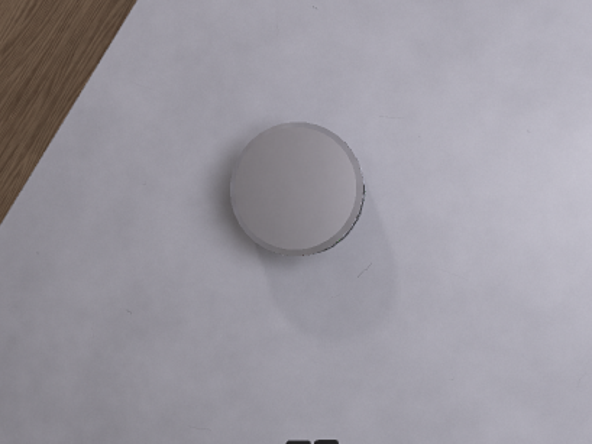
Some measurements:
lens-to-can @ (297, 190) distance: 39 cm
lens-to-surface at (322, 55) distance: 43 cm
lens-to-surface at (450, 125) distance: 41 cm
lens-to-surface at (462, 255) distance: 41 cm
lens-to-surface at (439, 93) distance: 41 cm
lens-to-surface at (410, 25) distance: 42 cm
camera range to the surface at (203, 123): 44 cm
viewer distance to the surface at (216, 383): 43 cm
